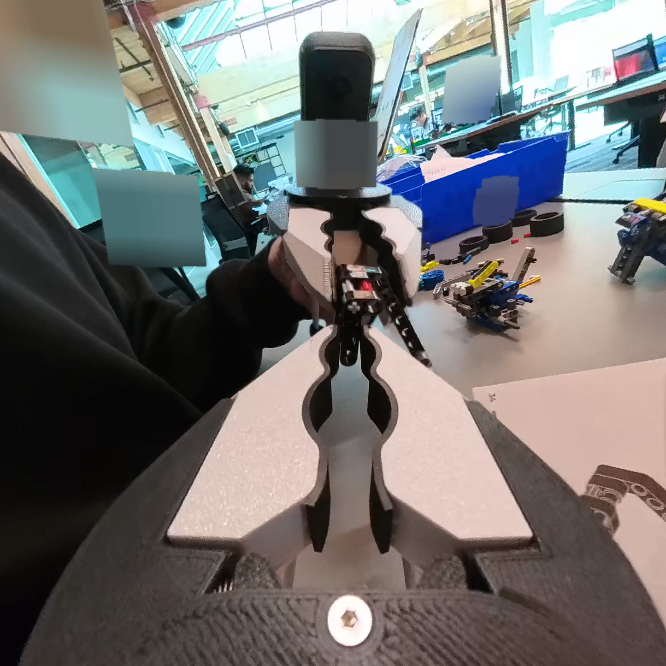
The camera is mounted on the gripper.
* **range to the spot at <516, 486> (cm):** 6.8
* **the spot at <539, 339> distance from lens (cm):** 30.3
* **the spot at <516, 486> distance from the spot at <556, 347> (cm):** 26.0
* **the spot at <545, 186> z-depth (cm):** 67.7
